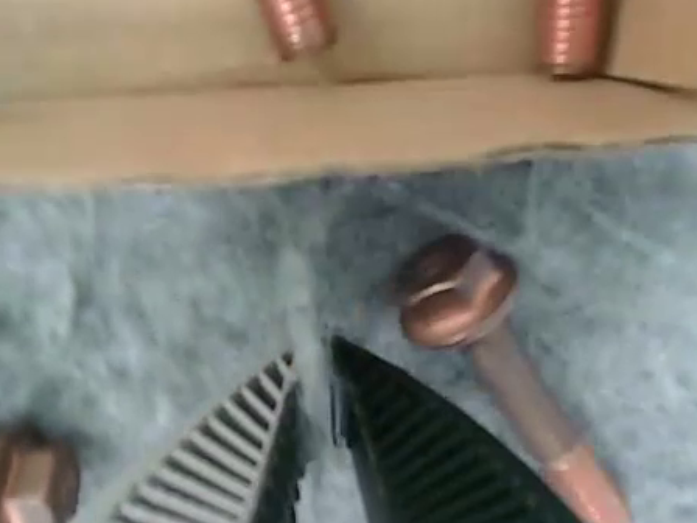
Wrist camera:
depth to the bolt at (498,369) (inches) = 5.1
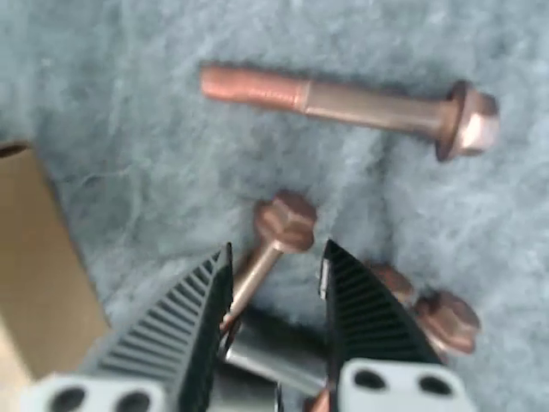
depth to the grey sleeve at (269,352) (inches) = 5.4
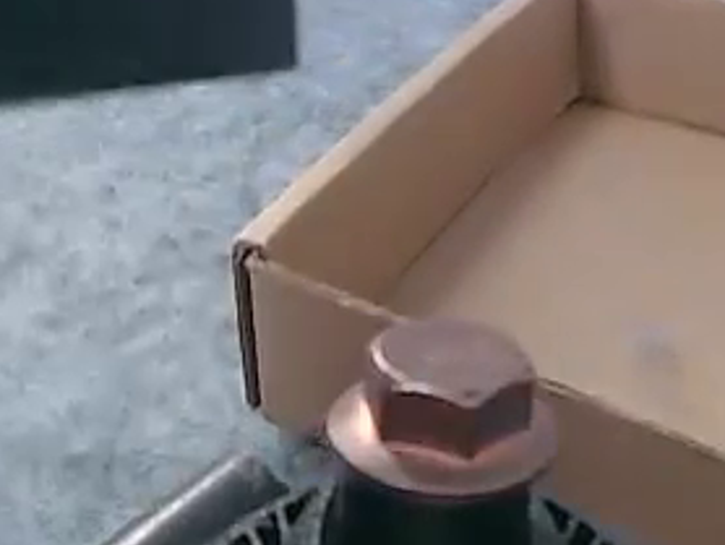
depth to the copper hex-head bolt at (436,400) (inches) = 4.0
